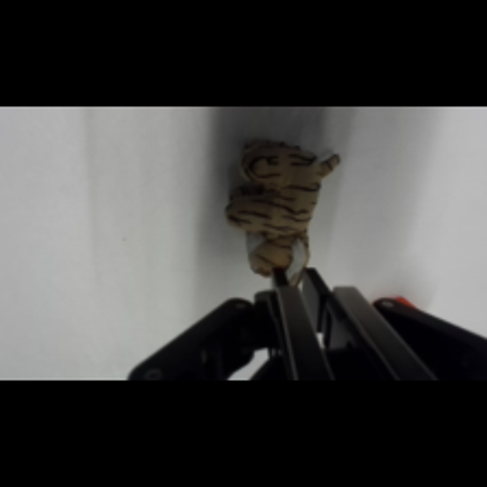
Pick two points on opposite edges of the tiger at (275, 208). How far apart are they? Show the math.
True size: about 11.2 cm
Edge pixels: (256, 271), (295, 146)
Apparent size = sqrt((295 - 256)^2 + (271 - 146)^2) = 131 px
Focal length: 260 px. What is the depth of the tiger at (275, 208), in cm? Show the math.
Distance = focal length * true size / apparent size = 260 * 11.2 / 131 = 22.2 cm
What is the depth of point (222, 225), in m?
0.288
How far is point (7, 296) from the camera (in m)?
0.297
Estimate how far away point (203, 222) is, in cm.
28.6
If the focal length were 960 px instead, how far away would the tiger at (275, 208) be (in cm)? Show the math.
Distance = focal length * true size / apparent size = 960 * 11.2 / 131 = 82.1 cm
